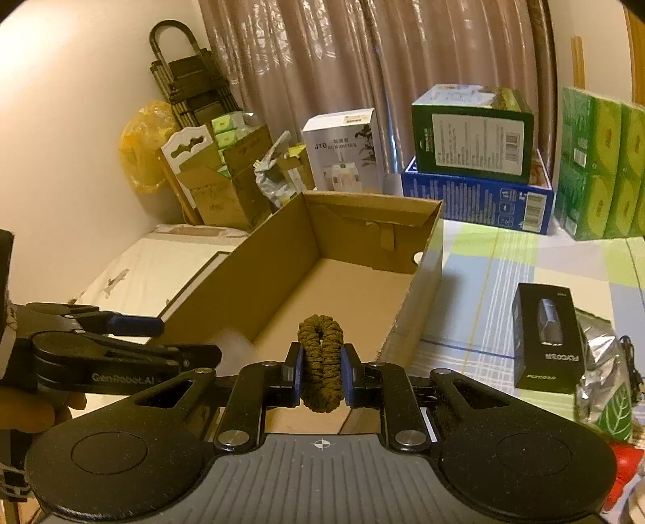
Quick one: depth of point (534, 256)?
a) 8.5 inches
b) 15.7 inches
c) 2.5 inches
d) 4.6 inches
-> b
depth from camera for point (200, 169)
a) 43.7 inches
b) 25.8 inches
c) 73.9 inches
-> a
Tell me the distance from the viewpoint to point (167, 489).
a) 0.4 inches
b) 0.9 inches
c) 1.5 inches
d) 0.6 inches
-> c
How long would a straight line from point (471, 253) to point (167, 489) be?
a) 19.2 inches
b) 48.7 inches
c) 12.0 inches
d) 30.6 inches
-> a
Work out how far point (541, 160) is from point (200, 169).
a) 79.1 inches
b) 46.0 inches
c) 136.3 inches
d) 26.7 inches
-> b
does point (404, 69) sit further than 29 inches away from the lens
a) No
b) Yes
-> b
